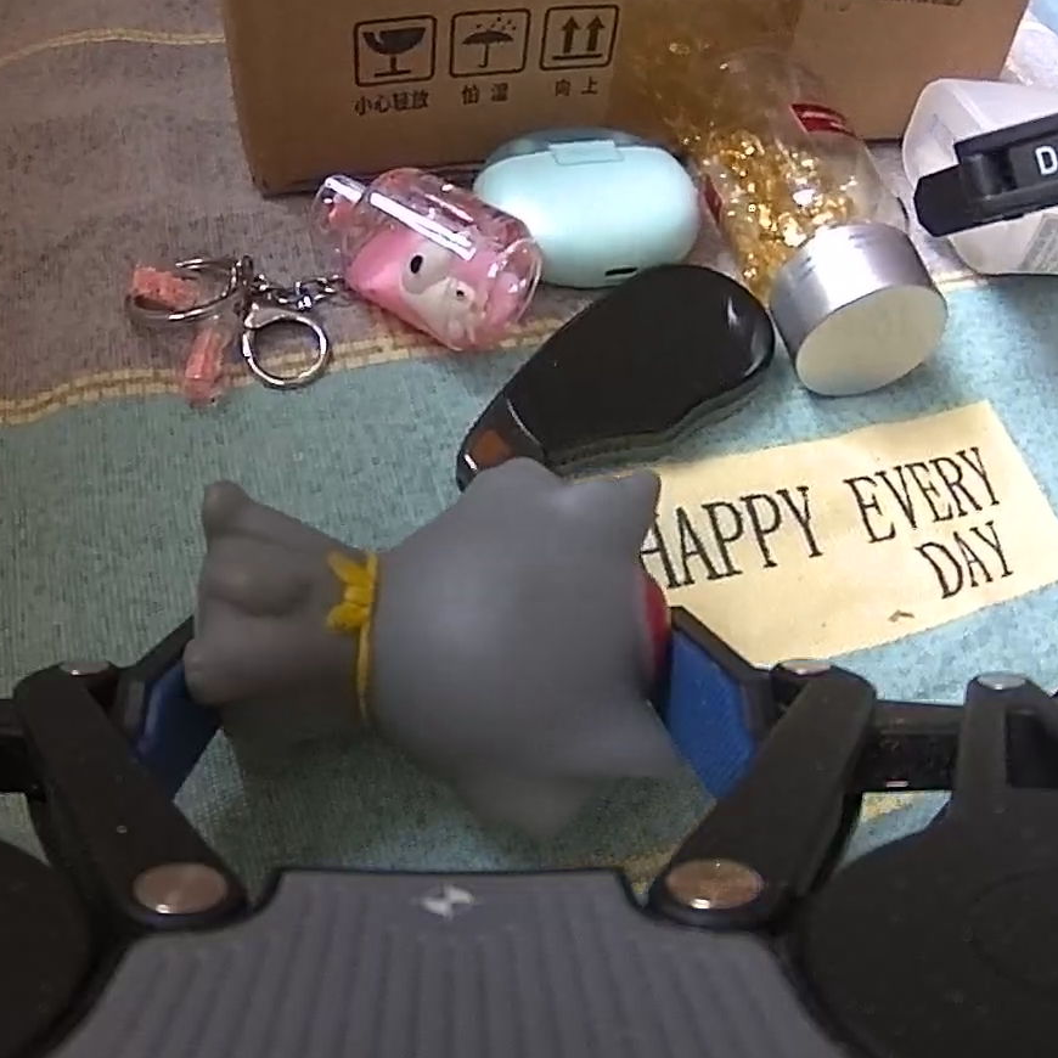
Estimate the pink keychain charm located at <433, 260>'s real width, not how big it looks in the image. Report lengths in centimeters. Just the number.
3.3
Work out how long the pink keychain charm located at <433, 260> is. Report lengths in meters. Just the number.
0.057
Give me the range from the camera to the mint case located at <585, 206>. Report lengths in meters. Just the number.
0.216
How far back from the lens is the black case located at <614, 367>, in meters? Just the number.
0.196
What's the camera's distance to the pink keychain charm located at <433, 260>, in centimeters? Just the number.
19.6
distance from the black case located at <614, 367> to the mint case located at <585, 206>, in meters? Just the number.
0.045
